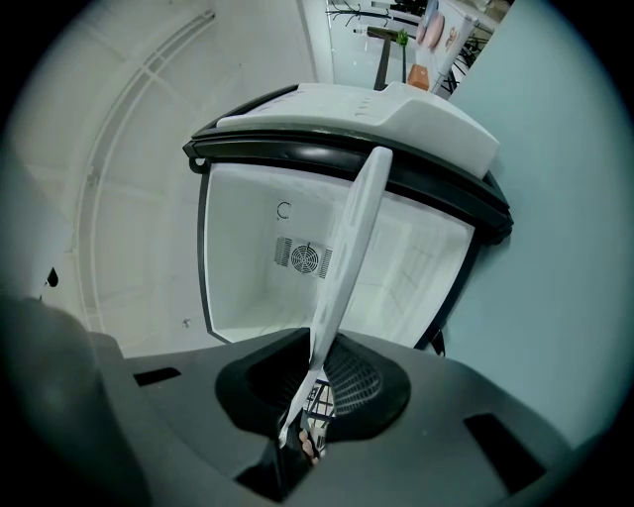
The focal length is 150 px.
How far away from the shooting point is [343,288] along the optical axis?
8.1 centimetres

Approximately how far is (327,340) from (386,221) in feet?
1.12

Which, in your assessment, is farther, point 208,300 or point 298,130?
point 208,300

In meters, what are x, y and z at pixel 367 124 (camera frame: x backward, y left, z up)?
(-0.118, -0.049, 0.130)

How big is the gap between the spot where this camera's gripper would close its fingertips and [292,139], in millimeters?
173

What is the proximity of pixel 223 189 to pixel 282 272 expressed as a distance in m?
0.28

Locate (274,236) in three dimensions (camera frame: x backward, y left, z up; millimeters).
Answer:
(-424, 124, 52)

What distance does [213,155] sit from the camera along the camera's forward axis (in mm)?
163

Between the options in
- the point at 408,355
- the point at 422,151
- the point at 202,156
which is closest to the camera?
the point at 408,355

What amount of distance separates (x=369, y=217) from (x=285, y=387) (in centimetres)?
11.5

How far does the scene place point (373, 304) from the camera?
41.1 cm

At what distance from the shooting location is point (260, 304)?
43.4 centimetres

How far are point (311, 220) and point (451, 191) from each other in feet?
1.03

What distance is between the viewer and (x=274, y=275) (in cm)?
45.8

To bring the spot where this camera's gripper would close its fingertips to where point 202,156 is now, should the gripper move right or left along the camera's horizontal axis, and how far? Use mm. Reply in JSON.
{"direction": "left", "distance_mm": 162}

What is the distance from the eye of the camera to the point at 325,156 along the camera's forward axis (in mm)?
137

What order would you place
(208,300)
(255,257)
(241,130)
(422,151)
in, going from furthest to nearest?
(255,257)
(208,300)
(241,130)
(422,151)

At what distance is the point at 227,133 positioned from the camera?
0.454ft

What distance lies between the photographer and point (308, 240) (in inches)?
15.95

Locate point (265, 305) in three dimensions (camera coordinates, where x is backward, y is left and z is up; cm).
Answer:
(-43.8, 16.0, -15.9)

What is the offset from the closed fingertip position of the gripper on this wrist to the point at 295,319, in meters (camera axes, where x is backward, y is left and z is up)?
(-0.310, 0.057, -0.138)

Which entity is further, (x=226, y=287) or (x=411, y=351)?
(x=226, y=287)

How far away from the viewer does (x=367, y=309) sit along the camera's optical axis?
0.42 m

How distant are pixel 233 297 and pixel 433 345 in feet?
1.43

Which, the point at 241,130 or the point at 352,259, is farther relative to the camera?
the point at 241,130

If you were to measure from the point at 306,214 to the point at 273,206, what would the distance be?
9.4 cm

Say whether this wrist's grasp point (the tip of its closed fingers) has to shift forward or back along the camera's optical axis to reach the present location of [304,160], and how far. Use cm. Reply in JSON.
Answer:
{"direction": "forward", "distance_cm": 4.2}
